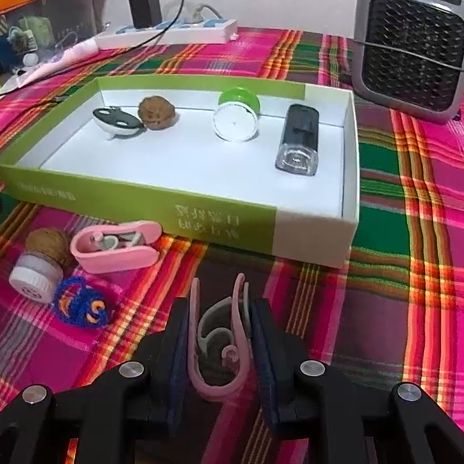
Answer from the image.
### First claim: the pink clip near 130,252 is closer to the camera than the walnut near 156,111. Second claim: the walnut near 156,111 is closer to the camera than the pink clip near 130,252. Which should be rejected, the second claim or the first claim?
the second claim

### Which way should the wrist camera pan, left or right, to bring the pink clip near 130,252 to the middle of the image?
left

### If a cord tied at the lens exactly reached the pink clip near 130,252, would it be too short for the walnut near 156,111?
yes

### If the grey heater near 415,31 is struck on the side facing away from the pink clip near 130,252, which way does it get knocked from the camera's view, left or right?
left

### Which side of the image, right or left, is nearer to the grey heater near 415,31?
right

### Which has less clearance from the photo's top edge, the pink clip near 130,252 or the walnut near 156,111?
the walnut

